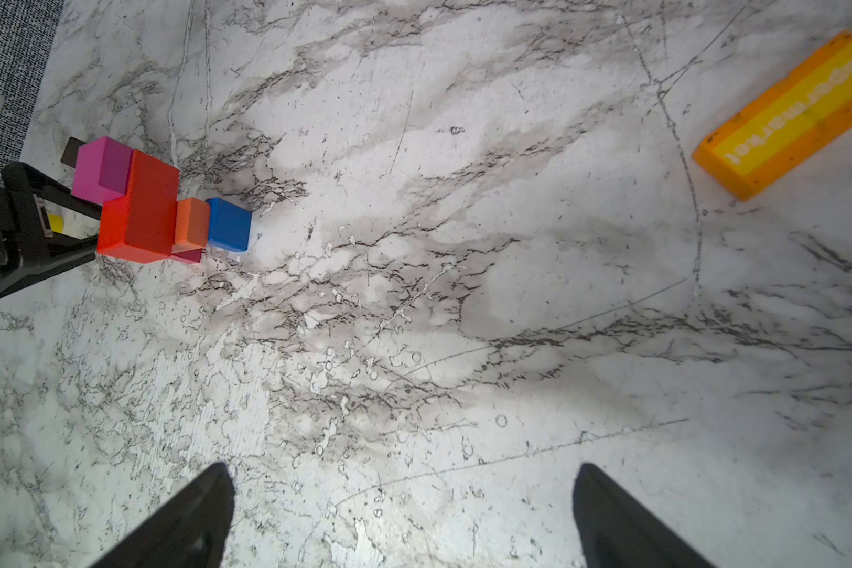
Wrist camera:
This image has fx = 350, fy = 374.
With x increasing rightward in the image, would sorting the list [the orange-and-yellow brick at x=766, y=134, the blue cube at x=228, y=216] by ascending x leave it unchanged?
no
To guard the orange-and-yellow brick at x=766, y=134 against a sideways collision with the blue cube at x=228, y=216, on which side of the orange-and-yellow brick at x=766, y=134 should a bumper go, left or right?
left
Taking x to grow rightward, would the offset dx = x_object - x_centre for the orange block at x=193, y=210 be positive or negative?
negative
